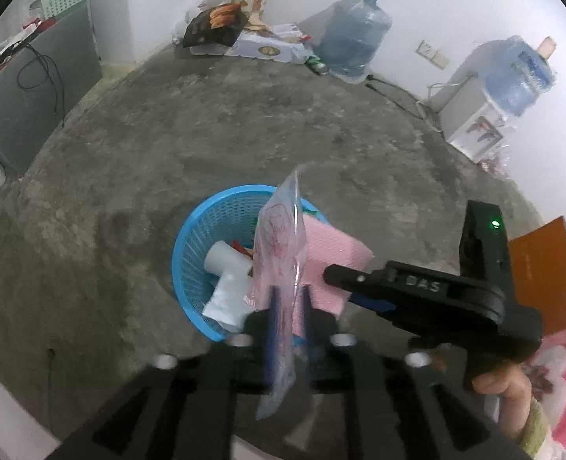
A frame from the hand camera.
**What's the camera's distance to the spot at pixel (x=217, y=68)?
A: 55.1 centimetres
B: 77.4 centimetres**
B

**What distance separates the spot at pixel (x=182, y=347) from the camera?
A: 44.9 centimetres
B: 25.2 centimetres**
A

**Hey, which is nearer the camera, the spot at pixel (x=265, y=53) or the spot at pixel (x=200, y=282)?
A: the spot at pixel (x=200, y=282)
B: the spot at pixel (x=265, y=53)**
A

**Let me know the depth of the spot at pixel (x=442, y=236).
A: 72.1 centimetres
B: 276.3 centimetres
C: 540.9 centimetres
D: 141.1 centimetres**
A

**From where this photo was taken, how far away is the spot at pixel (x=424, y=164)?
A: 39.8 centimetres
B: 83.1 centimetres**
B

